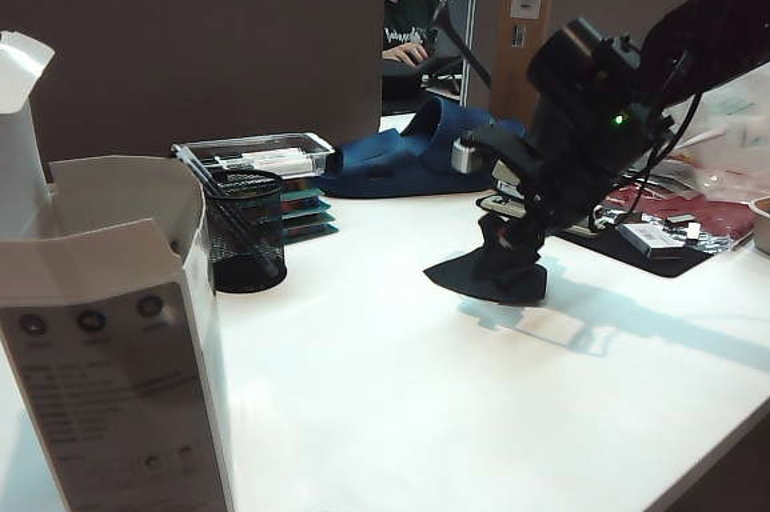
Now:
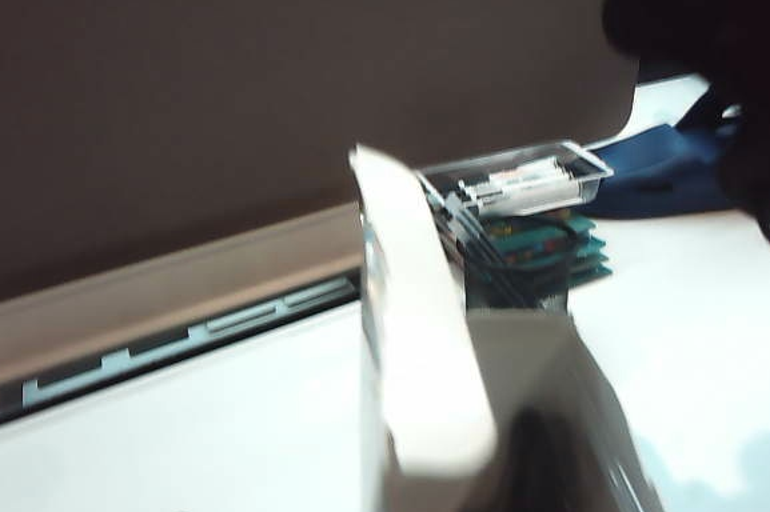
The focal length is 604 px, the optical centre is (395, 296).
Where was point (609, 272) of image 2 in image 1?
[336, 230]
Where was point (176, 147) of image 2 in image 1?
out of view
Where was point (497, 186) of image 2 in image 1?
[245, 159]
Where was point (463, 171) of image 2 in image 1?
[221, 149]
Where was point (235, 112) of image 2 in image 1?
hidden
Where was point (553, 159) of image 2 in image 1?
[299, 146]
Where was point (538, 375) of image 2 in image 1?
[177, 211]
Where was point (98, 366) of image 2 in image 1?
out of view
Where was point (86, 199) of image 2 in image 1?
out of view
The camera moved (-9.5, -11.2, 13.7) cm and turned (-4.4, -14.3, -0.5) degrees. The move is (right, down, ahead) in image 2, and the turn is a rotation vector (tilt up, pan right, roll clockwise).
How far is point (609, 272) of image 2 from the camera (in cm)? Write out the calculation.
Match in image 1: (336, 230)
Lens distortion: small
Corrected for the turn = (336, 230) rotated by (4.4, 14.3, 0.5) degrees = (489, 182)
Parallax in x = 489 - 609 = -120 px
Pixels from centre = 489 - 395 = 94 px
Depth = (focal length × move right - pixels from centre × move ahead) / parallax = (604 × (-9.5) - 94 × 13.7) / (-120) = (-5738 - 1287.8) / (-120) = -7025.8 / (-120) = 58.5 cm
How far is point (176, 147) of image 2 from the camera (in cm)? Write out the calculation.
Match in image 1: out of view, so can't triangulate
Estimated depth ≈ 56.5 cm
